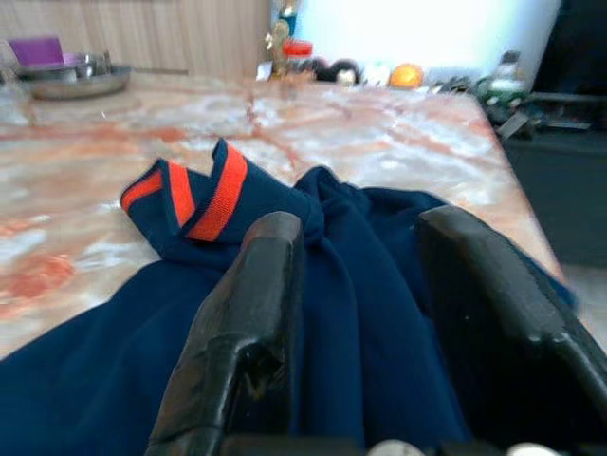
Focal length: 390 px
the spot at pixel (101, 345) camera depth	0.182 meters.
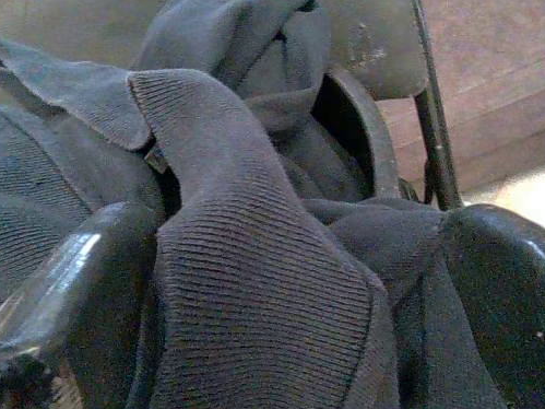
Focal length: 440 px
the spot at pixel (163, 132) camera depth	0.135 meters.
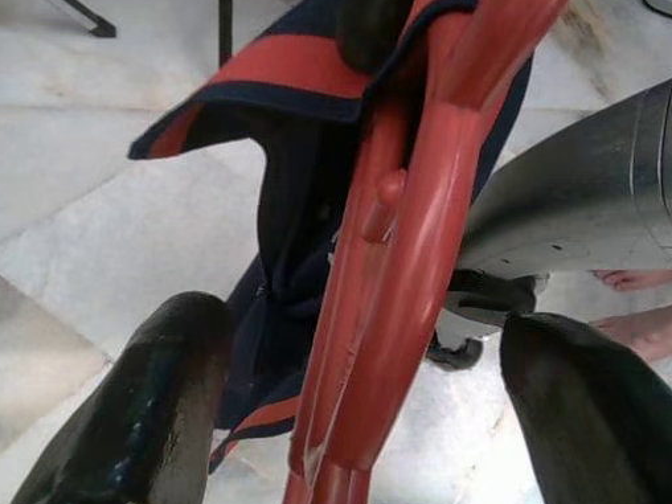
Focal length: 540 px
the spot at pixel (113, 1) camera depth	0.890 meters.
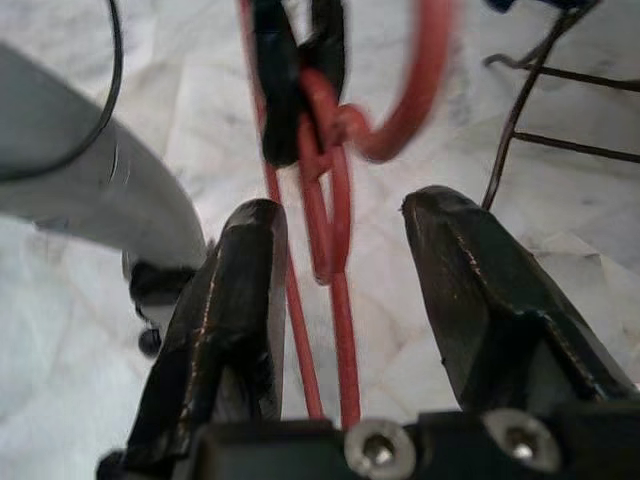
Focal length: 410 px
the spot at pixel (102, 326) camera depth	0.832 meters.
